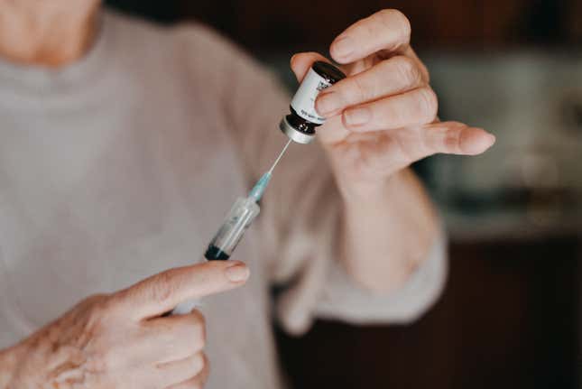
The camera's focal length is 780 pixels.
object width the medicine vial at 306,103: 2.1 centimeters
Distance (the needle at 279,157, the medicine vial at 306,103): 3.9 centimeters
object length the medicine vial at 306,103: 4.6 centimeters
